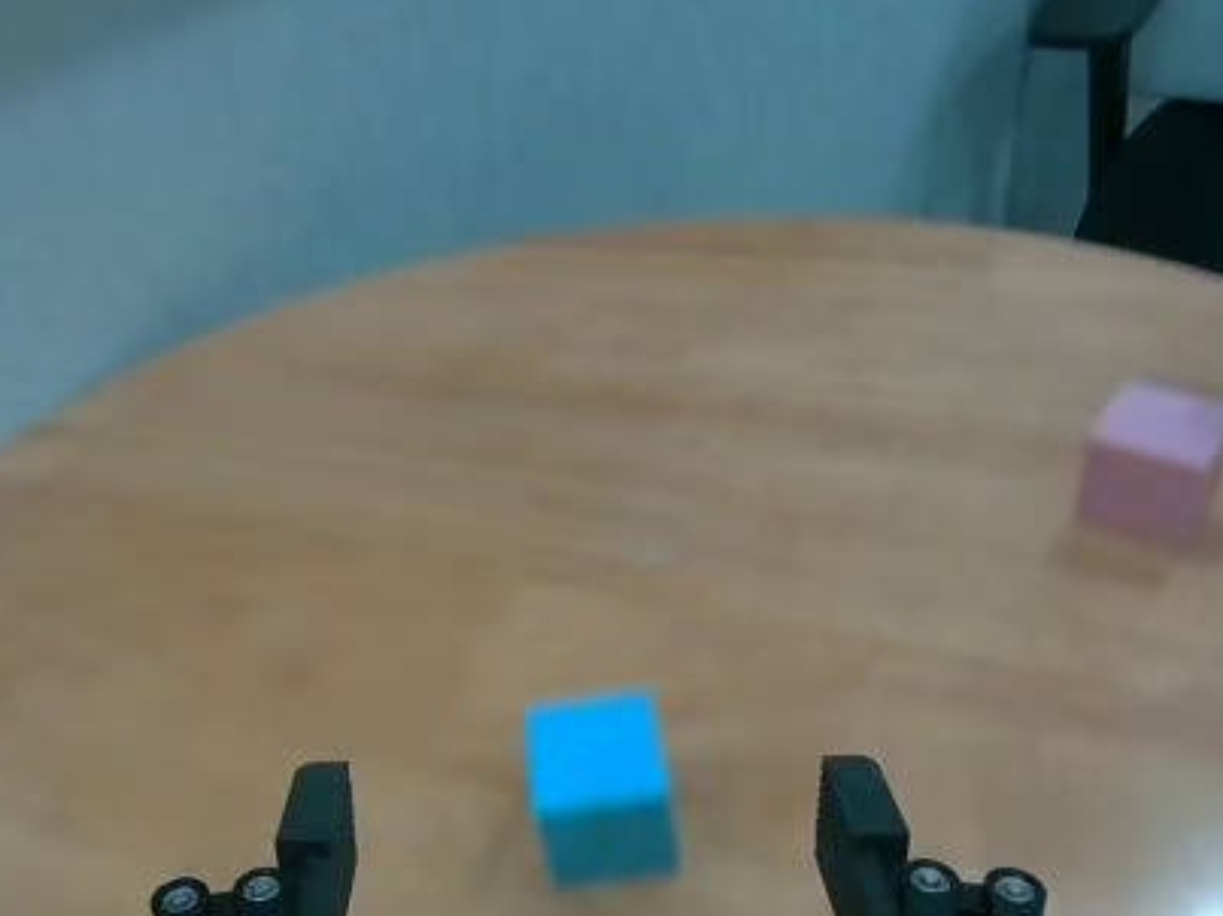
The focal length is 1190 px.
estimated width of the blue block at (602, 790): 3.0 centimeters.
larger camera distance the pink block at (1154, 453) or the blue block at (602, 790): The pink block.
